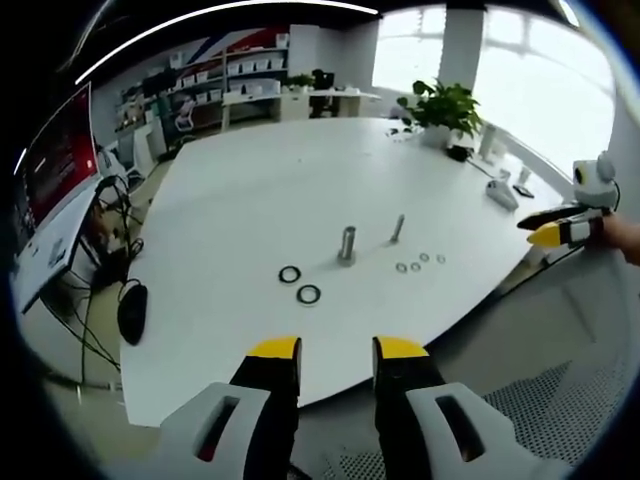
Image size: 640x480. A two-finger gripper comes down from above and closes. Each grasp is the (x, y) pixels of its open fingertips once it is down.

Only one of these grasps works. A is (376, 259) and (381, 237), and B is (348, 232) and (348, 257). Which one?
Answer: B

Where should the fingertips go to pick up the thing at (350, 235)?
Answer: [[334, 244], [361, 245]]

